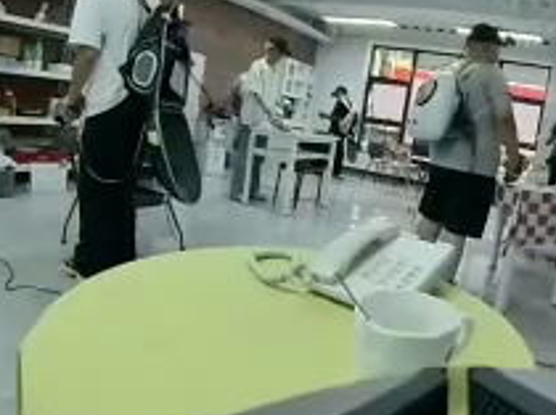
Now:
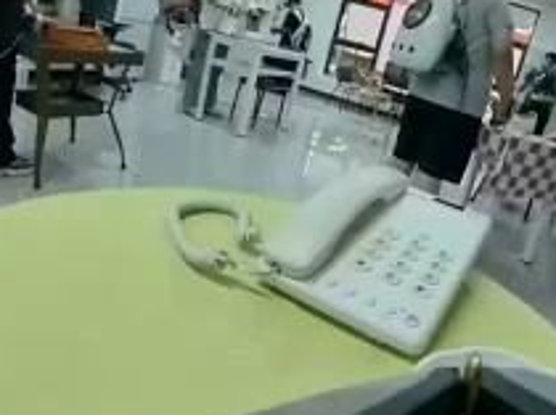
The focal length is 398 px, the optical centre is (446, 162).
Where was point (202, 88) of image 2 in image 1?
[246, 175]
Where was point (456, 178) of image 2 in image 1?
[478, 233]
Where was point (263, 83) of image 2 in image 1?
[301, 166]
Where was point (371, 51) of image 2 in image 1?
[399, 125]
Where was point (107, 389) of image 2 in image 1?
[222, 338]
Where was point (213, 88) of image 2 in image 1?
[256, 175]
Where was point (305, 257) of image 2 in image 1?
[330, 274]
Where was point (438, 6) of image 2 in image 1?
[441, 84]
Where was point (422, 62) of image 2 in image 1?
[433, 132]
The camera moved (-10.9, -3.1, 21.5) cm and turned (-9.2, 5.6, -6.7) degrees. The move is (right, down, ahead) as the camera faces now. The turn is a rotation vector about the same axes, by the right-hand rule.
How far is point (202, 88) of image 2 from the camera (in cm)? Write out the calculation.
In image 1: (246, 175)
Lens distortion: too large to triangulate
Estimated depth ≈ 283.4 cm
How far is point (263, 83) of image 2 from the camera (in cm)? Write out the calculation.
In image 1: (301, 166)
Lens distortion: too large to triangulate
Estimated depth ≈ 306.0 cm
